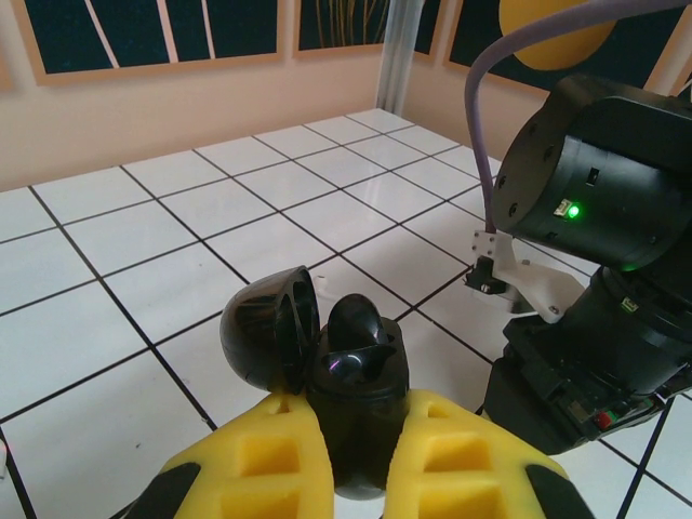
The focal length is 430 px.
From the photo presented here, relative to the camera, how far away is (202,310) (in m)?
0.359

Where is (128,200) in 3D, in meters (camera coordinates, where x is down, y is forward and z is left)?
(-0.069, 0.478, 0.242)

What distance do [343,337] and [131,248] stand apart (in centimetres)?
38.3

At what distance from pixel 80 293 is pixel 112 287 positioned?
0.082ft

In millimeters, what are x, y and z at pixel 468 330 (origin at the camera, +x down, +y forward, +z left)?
(61, 379, -111)

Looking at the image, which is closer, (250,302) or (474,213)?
(250,302)

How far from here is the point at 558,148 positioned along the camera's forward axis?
161 mm

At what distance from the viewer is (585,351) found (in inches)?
8.78

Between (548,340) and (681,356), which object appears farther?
(548,340)

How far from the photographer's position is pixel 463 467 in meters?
0.069

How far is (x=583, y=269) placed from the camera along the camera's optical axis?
0.475 metres

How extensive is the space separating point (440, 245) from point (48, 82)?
45.9 centimetres

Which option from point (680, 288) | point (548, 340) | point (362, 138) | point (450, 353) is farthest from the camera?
point (362, 138)

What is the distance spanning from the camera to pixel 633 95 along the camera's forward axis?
157mm

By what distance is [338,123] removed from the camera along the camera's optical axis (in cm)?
74.5

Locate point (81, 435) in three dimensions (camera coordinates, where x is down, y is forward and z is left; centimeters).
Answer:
(10.8, 26.5, 16.4)

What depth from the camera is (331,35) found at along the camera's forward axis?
694mm

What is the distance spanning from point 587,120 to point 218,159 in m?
0.507

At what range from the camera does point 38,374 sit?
29.4cm

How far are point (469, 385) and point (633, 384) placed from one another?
13.2cm

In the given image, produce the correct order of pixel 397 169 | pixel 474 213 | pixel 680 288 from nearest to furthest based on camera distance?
pixel 680 288, pixel 474 213, pixel 397 169

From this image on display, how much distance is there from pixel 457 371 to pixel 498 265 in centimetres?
10.8

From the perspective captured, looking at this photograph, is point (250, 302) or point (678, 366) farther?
point (678, 366)
